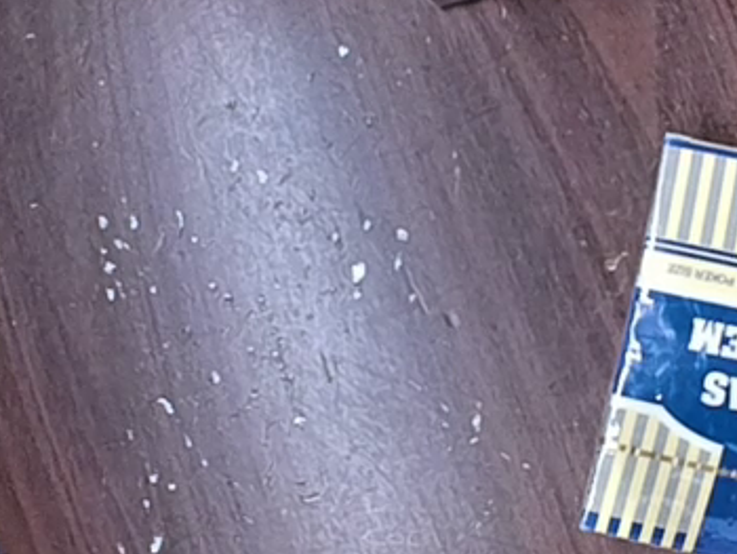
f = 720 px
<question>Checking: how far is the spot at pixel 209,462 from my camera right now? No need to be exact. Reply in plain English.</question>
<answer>It's about 21 cm away.</answer>
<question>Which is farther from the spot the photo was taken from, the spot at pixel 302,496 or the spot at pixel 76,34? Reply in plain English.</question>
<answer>That would be the spot at pixel 76,34.</answer>
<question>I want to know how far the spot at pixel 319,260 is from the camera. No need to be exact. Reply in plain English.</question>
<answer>19 cm or so.</answer>
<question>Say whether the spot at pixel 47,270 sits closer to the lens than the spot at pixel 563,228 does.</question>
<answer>No.</answer>
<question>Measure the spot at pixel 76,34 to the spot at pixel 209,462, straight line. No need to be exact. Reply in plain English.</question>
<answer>It's about 15 cm.</answer>
